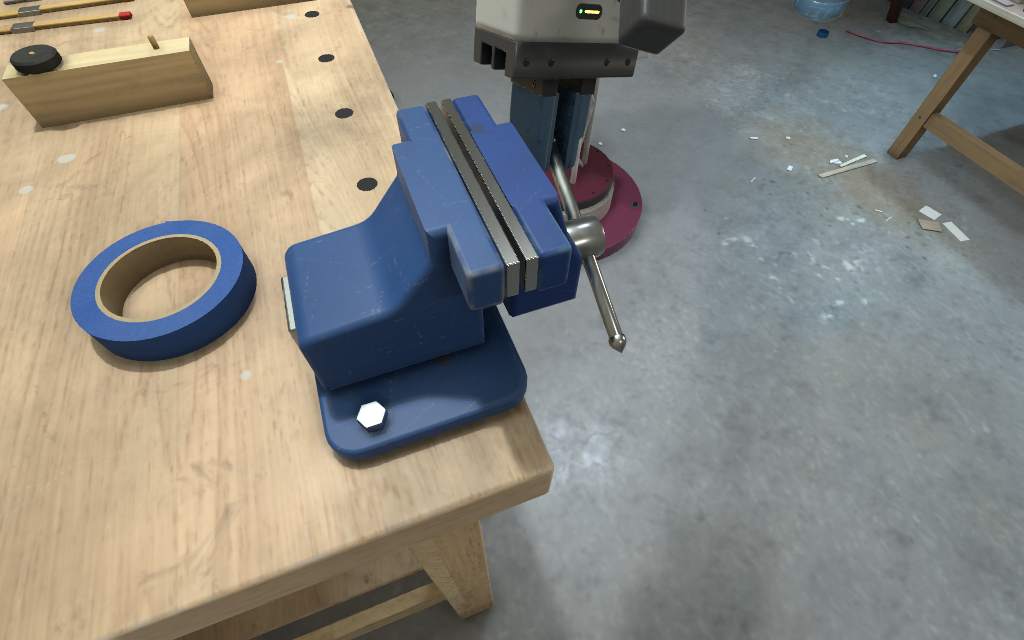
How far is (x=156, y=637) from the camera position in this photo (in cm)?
27.2

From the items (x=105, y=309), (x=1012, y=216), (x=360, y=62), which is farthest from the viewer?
(x=1012, y=216)

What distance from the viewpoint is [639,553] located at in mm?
1085

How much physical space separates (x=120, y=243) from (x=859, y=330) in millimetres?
1684

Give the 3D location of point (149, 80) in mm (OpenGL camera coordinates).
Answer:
(-362, 239, -496)

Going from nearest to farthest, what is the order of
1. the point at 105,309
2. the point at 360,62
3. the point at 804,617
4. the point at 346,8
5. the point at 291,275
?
the point at 291,275, the point at 105,309, the point at 360,62, the point at 346,8, the point at 804,617

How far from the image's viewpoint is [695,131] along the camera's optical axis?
2003mm

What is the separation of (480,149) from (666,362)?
1.197 metres

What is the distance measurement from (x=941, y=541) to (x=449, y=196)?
1419 millimetres

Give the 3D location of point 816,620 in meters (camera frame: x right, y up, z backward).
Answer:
(0.622, -0.614, -1.015)

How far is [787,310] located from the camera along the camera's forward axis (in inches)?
58.22

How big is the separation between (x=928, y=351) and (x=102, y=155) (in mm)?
1833

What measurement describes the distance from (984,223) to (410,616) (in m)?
2.171

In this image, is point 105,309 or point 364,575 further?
point 364,575

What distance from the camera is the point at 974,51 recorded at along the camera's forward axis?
158.6cm

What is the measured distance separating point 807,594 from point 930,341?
86.0cm

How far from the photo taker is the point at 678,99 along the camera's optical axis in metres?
2.138

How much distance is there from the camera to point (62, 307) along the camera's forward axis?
36.6cm

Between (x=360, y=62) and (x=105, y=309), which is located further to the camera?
(x=360, y=62)

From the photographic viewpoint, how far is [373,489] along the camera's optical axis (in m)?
0.291

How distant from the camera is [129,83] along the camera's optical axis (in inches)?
19.35

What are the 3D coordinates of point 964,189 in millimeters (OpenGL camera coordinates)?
(1650, 476, -1812)
